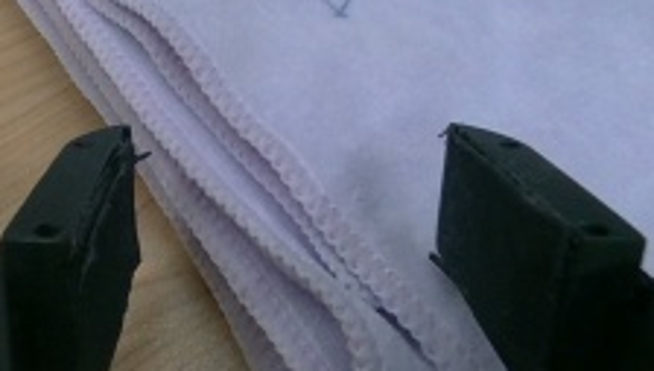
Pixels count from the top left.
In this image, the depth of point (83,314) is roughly 69 millimetres.
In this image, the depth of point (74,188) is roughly 76 millimetres.
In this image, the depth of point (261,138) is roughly 115 millimetres.
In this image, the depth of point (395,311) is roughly 103 millimetres.
